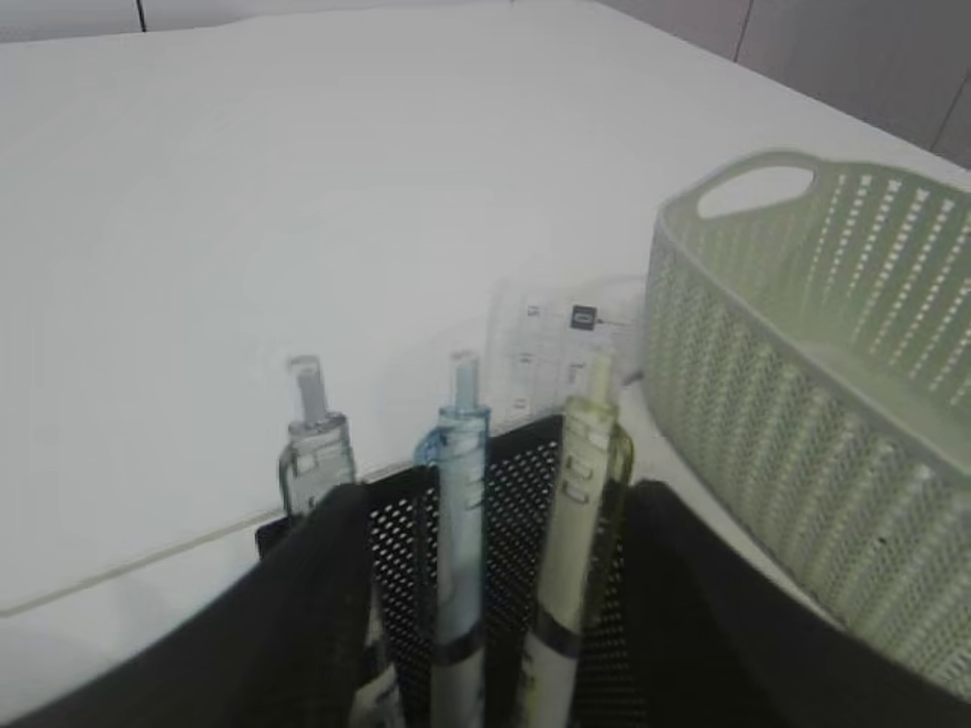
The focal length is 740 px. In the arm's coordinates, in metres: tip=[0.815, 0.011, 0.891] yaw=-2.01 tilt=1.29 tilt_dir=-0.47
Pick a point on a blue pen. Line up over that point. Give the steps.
Blue pen: pixel (460, 499)
Going straight down, the gripper lands at: (467, 710)
Offset right in the picture ≈ -0.005 m
Offset up in the picture ≈ 0.025 m
Picture right, in the arm's axes = (cos(yaw), sin(yaw)) = (cos(-2.01), sin(-2.01)) = (-0.425, -0.905)
Picture up, in the arm's axes = (-sin(yaw), cos(yaw)) = (0.905, -0.425)
Move = offset right × picture right + offset up × picture up = -0.005 × (-0.425, -0.905) + 0.025 × (0.905, -0.425) = (0.025, -0.006) m
New position = tip + move = (0.815, 0.011) + (0.025, -0.006) = (0.840, 0.005) m
Length of the move = √(0.025² + (-0.006)²) = 0.026 m
Lined up before moving (within 0.02 m)? 0.026 ≥ 0.02, so no
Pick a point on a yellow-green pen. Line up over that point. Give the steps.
Yellow-green pen: pixel (587, 472)
Going straight down, the gripper lands at: (467, 710)
Offset right in the picture ≈ 0.019 m
Offset up in the picture ≈ 0.025 m
Picture right, in the arm's axes = (cos(yaw), sin(yaw)) = (cos(-2.01), sin(-2.01)) = (-0.425, -0.905)
Picture up, in the arm's axes = (-sin(yaw), cos(yaw)) = (0.905, -0.425)
Move = offset right × picture right + offset up × picture up = 0.019 × (-0.425, -0.905) + 0.025 × (0.905, -0.425) = (0.015, -0.028) m
New position = tip + move = (0.815, 0.011) + (0.015, -0.028) = (0.830, -0.017) m
Length of the move = √(0.015² + (-0.028)²) = 0.032 m
Lined up before moving (within 0.02 m)? 0.032 ≥ 0.02, so no
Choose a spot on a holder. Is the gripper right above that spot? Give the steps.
Holder: pixel (522, 484)
Going straight down, the gripper lands at: (467, 710)
Offset right in the picture ≈ 0.009 m
Offset up in the picture ≈ 0.037 m
Picture right, in the arm's axes = (cos(yaw), sin(yaw)) = (cos(-2.01), sin(-2.01)) = (-0.425, -0.905)
Picture up, in the arm's axes = (-sin(yaw), cos(yaw)) = (0.905, -0.425)
Move = offset right × picture right + offset up × picture up = 0.009 × (-0.425, -0.905) + 0.037 × (0.905, -0.425) = (0.030, -0.024) m
New position = tip + move = (0.815, 0.011) + (0.030, -0.024) = (0.845, -0.013) m
Length of the move = √(0.030² + (-0.024)²) = 0.038 m
Lined up (within 0.02 m)? 0.038 ≥ 0.02, so no
